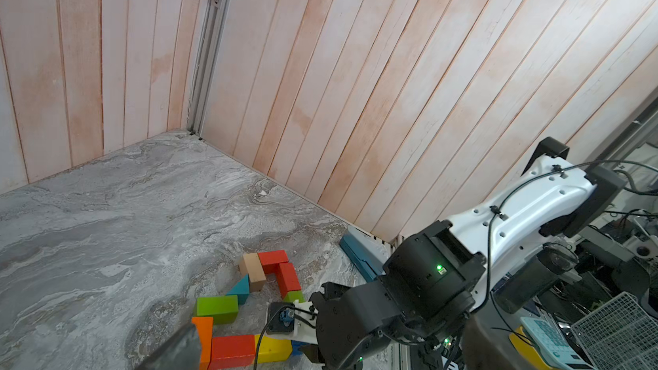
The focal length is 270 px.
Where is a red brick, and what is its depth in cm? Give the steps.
Pixel: (289, 283)
Edge pixels: (281, 263), (291, 290)
Apparent size = sqrt((291 - 281)^2 + (290 - 263)^2) = 29 px
Physical size ≈ 5.3 cm
Distance from the camera = focal length * physical size / apparent size = 270 * 5.3 / 29 = 49.3 cm
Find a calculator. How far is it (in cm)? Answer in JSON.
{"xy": [548, 339], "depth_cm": 67.1}
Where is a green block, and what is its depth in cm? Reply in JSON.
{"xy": [217, 306], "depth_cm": 40.8}
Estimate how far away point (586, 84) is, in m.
0.623
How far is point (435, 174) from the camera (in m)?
0.772
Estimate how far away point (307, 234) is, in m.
0.671
